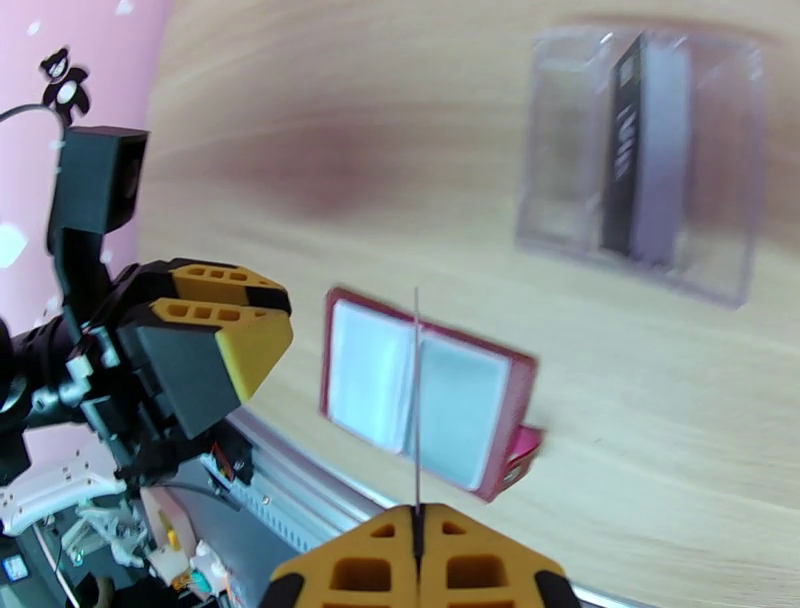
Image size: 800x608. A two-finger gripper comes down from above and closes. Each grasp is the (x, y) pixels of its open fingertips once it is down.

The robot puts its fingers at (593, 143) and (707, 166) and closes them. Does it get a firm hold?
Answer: Yes

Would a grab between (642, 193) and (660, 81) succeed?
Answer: No

